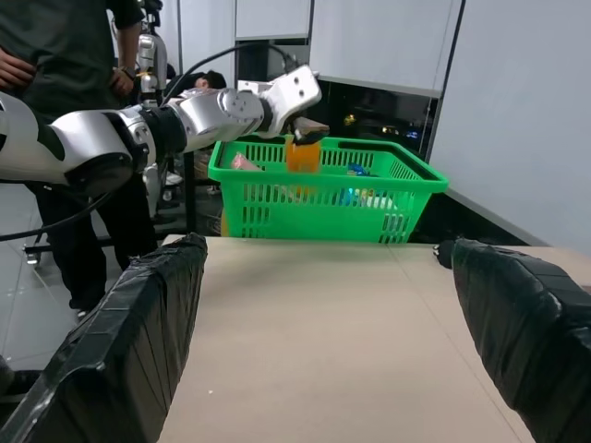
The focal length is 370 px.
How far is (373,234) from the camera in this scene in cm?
64.5

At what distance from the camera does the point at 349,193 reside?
614 millimetres

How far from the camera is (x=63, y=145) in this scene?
0.32 metres

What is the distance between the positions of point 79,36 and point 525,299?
4.021ft

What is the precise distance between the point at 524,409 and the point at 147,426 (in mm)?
71

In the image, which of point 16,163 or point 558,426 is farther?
point 16,163

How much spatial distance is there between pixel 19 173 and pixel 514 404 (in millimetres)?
356

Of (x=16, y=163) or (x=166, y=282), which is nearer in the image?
(x=166, y=282)

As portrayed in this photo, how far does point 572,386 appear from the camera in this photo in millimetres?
61

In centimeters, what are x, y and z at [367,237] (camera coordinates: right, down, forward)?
(13.5, 2.7, 64.7)

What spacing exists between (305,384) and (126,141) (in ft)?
0.97

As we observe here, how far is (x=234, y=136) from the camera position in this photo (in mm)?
455

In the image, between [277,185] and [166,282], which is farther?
[277,185]

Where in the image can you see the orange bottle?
(303, 154)

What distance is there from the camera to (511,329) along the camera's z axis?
73mm

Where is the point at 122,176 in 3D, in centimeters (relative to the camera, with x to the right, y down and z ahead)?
(-16.6, -4.5, 35.4)

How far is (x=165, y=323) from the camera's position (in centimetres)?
7.1

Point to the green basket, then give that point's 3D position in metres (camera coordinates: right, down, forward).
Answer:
[323, 198], at (0.054, -0.039, 0.613)

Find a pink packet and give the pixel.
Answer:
(241, 163)

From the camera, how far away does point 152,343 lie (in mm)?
65
